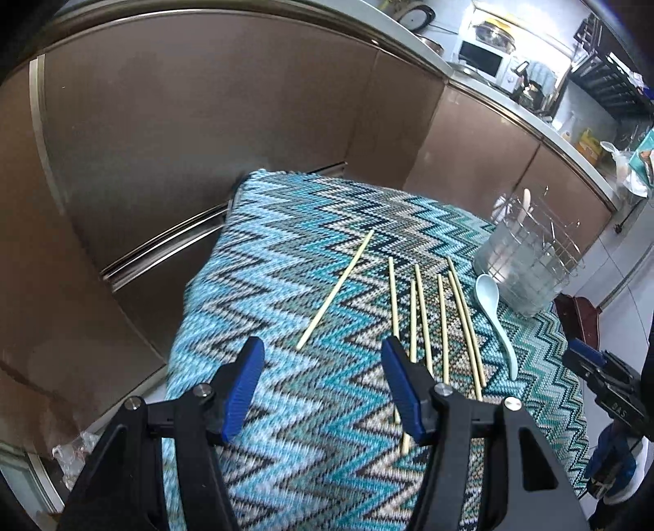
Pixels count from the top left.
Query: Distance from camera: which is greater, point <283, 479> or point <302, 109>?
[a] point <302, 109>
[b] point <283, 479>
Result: [a]
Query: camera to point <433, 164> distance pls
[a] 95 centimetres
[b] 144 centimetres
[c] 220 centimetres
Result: [a]
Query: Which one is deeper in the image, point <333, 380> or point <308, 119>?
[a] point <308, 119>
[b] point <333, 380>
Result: [a]
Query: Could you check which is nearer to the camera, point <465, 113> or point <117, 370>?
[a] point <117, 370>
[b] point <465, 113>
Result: [a]
